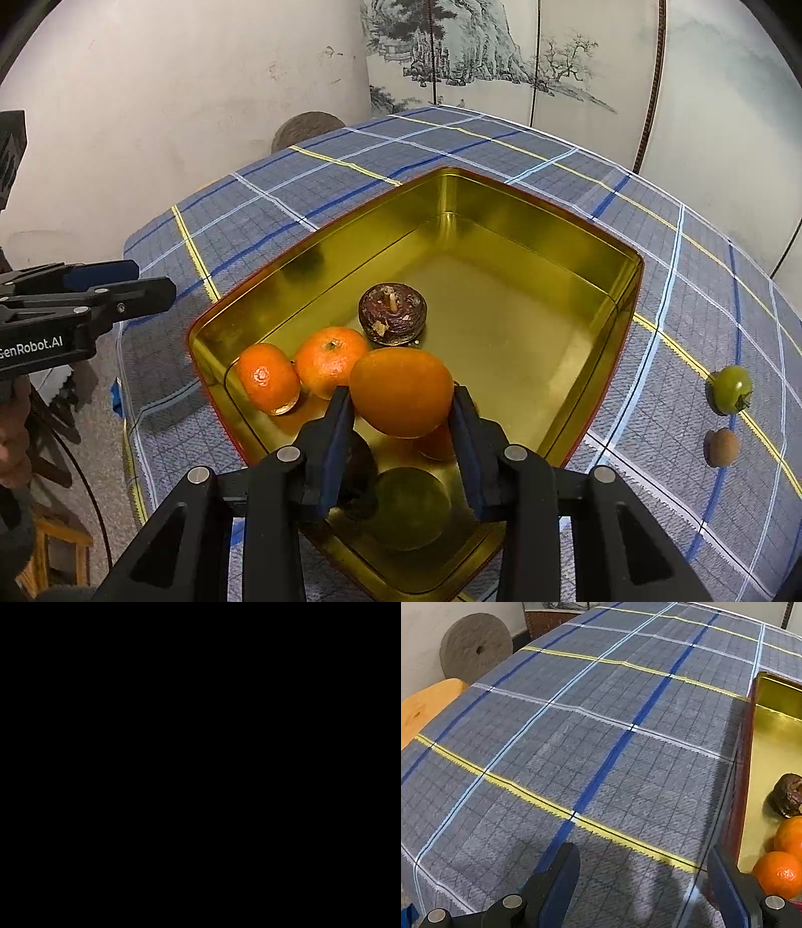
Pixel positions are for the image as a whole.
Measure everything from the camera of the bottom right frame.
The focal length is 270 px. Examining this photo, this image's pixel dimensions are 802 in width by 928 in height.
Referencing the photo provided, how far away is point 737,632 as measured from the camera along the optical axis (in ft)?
1.379

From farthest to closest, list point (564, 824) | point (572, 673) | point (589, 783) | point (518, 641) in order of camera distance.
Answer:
1. point (518, 641)
2. point (572, 673)
3. point (589, 783)
4. point (564, 824)

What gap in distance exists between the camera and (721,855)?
3.81 inches

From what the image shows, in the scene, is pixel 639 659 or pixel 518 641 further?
pixel 518 641

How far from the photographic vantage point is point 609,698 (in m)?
0.297

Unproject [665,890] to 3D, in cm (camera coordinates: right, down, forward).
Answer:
(4.1, 8.4, 16.4)

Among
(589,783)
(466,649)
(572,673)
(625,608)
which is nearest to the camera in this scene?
(589,783)

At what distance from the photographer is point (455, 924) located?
0.068 m

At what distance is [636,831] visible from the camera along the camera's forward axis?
19.5 cm

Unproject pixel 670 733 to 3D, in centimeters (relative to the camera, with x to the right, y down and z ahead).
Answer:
(6.7, -3.1, 25.6)

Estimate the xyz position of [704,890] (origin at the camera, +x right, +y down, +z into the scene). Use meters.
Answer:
(0.068, 0.085, 0.161)

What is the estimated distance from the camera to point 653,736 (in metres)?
0.256

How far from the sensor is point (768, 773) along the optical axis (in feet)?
0.704

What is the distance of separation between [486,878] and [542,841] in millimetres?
53

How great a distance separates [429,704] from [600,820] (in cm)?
68.5

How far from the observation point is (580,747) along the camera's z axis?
253mm

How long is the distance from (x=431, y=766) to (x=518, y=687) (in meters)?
0.148

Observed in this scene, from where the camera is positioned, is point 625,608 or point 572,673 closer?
point 572,673

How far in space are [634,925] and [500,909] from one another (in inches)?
4.37

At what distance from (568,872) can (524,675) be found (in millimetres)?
315

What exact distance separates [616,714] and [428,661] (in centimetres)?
140.0

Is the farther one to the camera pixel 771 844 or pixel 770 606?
pixel 770 606

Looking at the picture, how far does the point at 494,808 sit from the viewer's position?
0.218 metres
